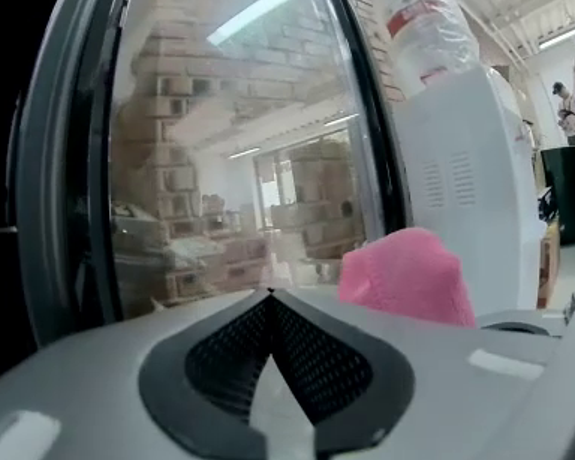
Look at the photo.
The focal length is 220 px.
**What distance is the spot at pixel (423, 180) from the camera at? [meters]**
0.534 m

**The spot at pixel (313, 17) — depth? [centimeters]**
24.0 cm

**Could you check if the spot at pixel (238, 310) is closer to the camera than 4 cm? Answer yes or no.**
no

